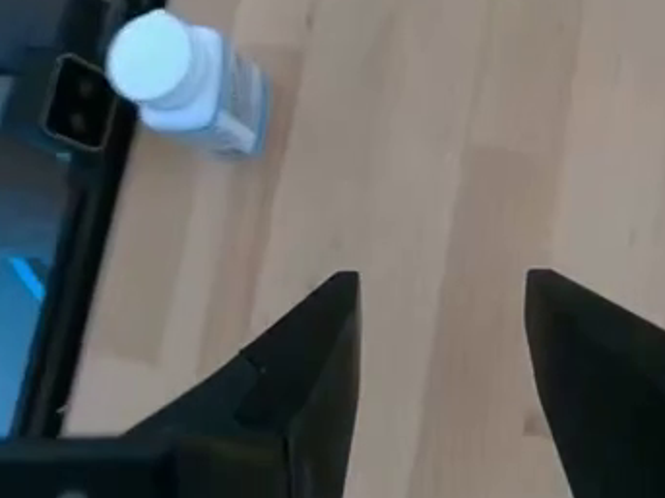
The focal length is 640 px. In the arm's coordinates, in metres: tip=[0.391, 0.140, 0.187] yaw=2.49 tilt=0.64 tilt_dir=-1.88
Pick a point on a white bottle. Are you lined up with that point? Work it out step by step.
White bottle: at (175, 68)
Where the gripper would land if it went straight down: (519, 334)
Error right in the picture ≈ -0.131 m
Error up in the picture ≈ 0.106 m
Picture right, in the arm's axes = (cos(yaw), sin(yaw)) = (cos(2.49), sin(2.49)) = (-0.795, 0.606)
Picture up, in the arm's axes = (-sin(yaw), cos(yaw)) = (-0.606, -0.795)
Move = error right × picture right + error up × picture up = -0.131 × (-0.795, 0.606) + 0.106 × (-0.606, -0.795) = (0.040, -0.164) m
Target = tip + move = (0.391, 0.140) + (0.040, -0.164) = (0.431, -0.024) m
Distance to move = √(0.040² + (-0.164)²) = 0.169 m
Lined up (within 0.02 m)? 0.169 ≥ 0.02, so no
